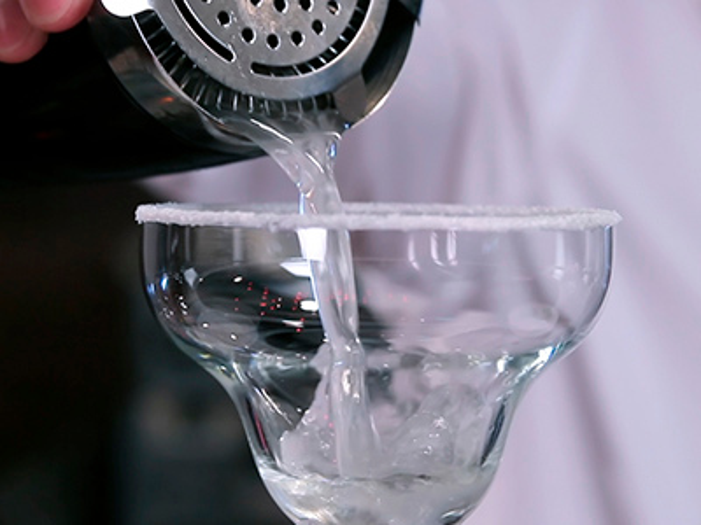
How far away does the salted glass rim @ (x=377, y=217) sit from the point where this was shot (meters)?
Looking through the camera, the salted glass rim @ (x=377, y=217) is about 0.364 m away.
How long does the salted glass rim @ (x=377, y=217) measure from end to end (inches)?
At full length, the salted glass rim @ (x=377, y=217) measures close to 4.5 in.
